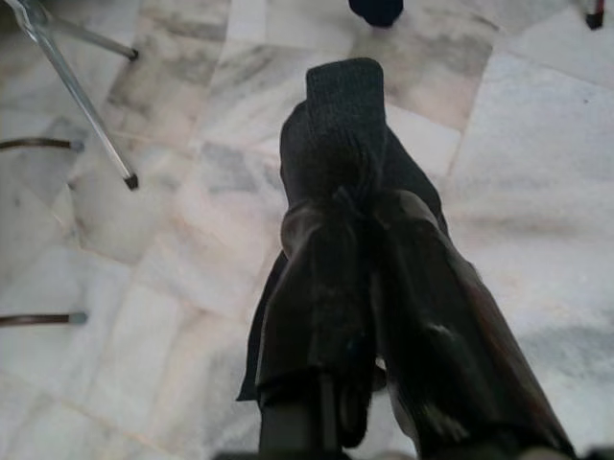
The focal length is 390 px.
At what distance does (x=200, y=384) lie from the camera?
2.306 feet

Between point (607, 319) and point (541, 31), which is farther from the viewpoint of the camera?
point (541, 31)

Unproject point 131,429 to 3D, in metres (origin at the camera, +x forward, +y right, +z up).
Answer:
(0.700, -0.324, -0.382)

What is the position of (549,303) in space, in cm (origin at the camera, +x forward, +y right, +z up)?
(63.5, 40.1, -13.5)

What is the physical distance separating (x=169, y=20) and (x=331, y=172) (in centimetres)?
127.3

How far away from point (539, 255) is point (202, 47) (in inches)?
37.83

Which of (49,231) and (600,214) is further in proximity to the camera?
(49,231)

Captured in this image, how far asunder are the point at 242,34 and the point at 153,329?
78.1 cm

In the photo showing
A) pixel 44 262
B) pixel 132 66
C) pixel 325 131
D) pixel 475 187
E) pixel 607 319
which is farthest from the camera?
pixel 132 66

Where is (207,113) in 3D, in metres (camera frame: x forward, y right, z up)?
(0.953, -0.249, 0.271)

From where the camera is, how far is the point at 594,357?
0.593 meters

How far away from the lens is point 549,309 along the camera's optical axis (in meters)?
0.632

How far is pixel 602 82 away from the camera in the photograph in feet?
2.514

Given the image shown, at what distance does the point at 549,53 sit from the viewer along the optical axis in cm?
81.7

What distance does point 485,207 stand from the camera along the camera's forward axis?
71.6cm

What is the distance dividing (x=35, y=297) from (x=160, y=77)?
636 millimetres

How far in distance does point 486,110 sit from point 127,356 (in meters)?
0.887

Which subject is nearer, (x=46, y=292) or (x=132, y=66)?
(x=46, y=292)

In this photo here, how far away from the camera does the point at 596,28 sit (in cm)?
81.8

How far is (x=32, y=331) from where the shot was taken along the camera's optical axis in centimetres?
83.7

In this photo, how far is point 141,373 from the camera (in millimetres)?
743

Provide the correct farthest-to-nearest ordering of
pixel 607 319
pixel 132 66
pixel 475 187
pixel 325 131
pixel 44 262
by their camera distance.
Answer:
pixel 132 66
pixel 44 262
pixel 475 187
pixel 607 319
pixel 325 131

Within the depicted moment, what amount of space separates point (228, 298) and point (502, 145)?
620 millimetres
